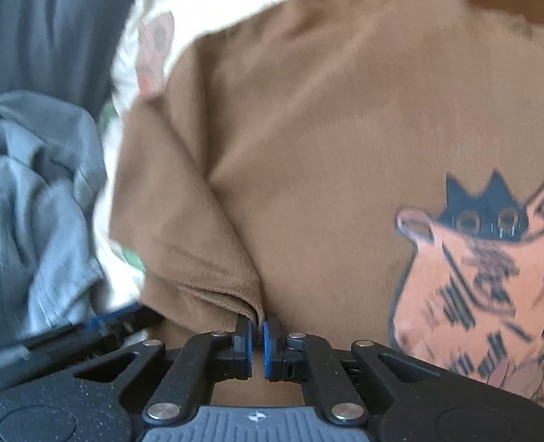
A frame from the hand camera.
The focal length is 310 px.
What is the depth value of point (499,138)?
12 cm
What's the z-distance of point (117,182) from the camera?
18 cm
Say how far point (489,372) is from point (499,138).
11 cm
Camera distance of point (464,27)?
15 cm
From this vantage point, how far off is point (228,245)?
15 cm
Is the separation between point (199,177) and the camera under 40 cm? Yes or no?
yes
